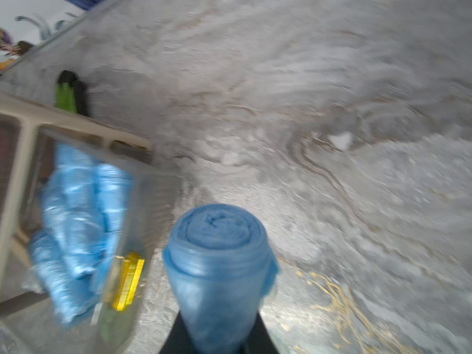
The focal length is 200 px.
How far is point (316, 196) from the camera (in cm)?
22.5
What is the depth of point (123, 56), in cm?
35.4
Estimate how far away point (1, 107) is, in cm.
15.6
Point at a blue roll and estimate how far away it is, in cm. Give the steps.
Pixel: (72, 296)
Endpoints: (41, 230), (81, 314)
Size in the image = sqrt((81 - 41)^2 + (314 - 230)^2) = 93 px
Real size: about 9.8 cm
Distance = focal length * real size / size in the image = 200 * 9.8 / 93 = 21.1 cm
